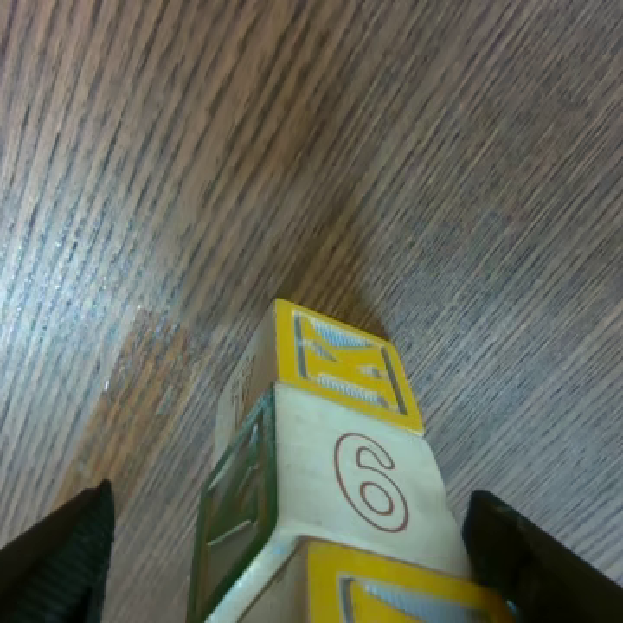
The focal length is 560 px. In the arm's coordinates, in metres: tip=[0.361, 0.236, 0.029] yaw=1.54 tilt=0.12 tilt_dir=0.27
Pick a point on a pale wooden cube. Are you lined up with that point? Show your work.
Pale wooden cube: at (338, 585)
Going straight down, the gripper lands at: (283, 371)
Gap right in the picture ≈ 0.004 m
Gap up in the picture ≈ 0.021 m, ignoring height (the point only appears below the landing spot because of the viewpoint)
Picture right, in the arm's axes = (cos(yaw), sin(yaw)) = (cos(1.54), sin(1.54)) = (0.031, 1.000)
Picture up, in the arm's axes = (-sin(yaw), cos(yaw)) = (-1.000, 0.031)
Move = gap right × picture right + gap up × picture up = 0.004 × (0.031, 1.000) + 0.021 × (-1.000, 0.031) = (-0.021, 0.005) m
Target = tip + move = (0.361, 0.236) + (-0.021, 0.005) = (0.340, 0.241) m
Length of the move = √((-0.021)² + 0.005²) = 0.022 m
Lined up (within 0.02 m)? 0.022 ≥ 0.02, so no
